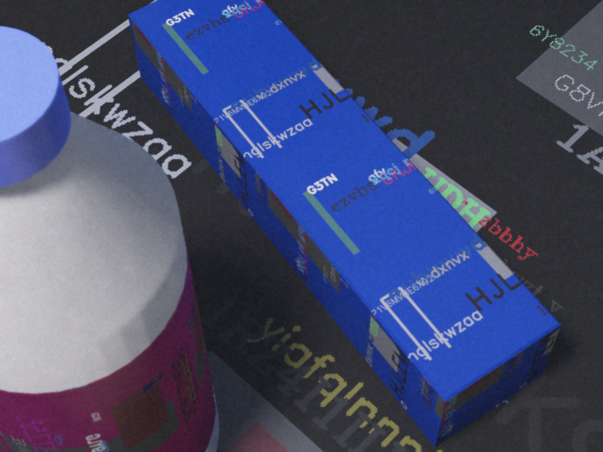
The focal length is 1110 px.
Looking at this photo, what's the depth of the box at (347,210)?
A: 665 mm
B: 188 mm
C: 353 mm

C

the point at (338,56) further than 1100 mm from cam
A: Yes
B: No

B

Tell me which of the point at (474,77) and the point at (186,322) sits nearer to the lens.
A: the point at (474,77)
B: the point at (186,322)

B

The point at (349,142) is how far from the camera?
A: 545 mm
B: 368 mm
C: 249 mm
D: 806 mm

B

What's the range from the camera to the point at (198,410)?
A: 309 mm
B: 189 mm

A

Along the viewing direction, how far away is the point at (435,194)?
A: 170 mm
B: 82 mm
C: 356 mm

C

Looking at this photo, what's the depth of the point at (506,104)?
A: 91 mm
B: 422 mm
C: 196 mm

B

